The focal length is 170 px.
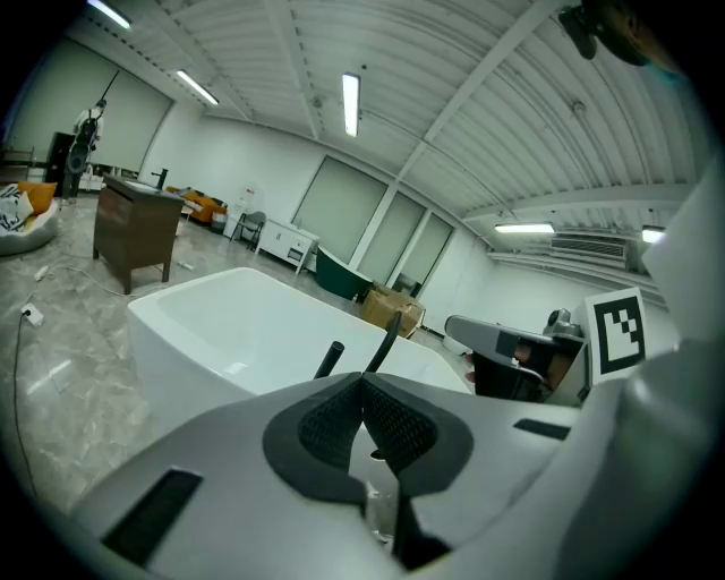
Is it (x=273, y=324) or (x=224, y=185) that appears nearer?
(x=273, y=324)

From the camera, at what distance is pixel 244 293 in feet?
2.792

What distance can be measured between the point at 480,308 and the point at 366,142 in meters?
4.605

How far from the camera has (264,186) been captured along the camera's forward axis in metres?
3.219

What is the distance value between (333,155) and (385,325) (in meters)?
3.709

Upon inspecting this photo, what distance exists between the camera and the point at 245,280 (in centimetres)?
85.7

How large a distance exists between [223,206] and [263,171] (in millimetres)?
1264

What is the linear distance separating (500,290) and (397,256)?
2.697 m

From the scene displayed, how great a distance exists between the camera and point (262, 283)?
3.038 feet

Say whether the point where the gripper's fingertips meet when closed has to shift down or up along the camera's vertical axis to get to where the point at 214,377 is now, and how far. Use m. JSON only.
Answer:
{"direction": "down", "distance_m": 0.155}

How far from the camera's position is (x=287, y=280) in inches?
107.42

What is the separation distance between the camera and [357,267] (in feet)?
12.557

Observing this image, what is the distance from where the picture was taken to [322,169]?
3.297 metres

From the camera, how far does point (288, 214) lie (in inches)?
135.69

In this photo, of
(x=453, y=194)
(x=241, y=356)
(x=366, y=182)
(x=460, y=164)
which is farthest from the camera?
(x=366, y=182)

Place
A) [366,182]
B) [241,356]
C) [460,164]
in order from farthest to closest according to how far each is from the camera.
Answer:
[366,182] > [460,164] > [241,356]

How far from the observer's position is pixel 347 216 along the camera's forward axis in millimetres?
3595

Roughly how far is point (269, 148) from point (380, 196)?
2839mm

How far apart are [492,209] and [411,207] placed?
66.55 inches

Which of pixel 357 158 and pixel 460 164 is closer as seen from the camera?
pixel 460 164

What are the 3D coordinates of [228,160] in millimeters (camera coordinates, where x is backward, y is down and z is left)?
(-2913, -3156, 3226)

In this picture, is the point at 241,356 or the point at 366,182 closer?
the point at 241,356

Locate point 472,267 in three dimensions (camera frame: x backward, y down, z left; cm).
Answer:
(-388.3, -56.2, -283.7)

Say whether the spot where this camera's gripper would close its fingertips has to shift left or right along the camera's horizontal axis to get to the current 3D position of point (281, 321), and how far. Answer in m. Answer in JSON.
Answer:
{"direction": "left", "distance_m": 0.482}

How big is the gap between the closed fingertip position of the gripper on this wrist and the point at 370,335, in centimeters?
99.2

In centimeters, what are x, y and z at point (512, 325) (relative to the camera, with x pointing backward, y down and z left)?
(-284.2, 74.6, -315.0)

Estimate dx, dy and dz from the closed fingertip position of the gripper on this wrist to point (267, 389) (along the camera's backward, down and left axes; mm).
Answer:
(-238, 186, 232)
